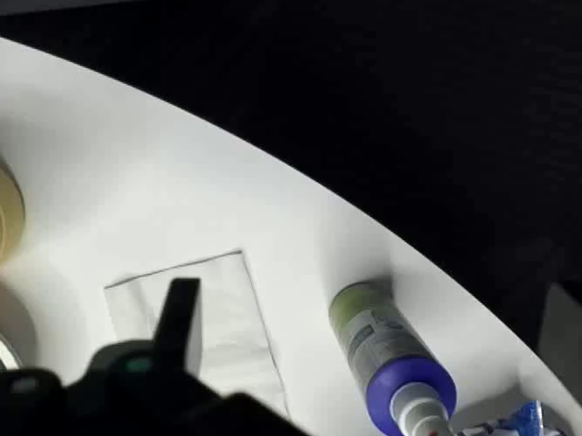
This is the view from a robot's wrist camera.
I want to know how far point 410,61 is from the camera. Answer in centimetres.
124.9 centimetres from the camera.

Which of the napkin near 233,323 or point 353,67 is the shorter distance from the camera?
That would be the napkin near 233,323.

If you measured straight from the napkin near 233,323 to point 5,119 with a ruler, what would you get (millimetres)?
Approximately 222 millimetres.

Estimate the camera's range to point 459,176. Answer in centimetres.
Close to 132.0 centimetres.

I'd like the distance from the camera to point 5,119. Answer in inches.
17.1 inches, roughly.

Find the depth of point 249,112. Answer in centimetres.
The depth is 123.1 centimetres.

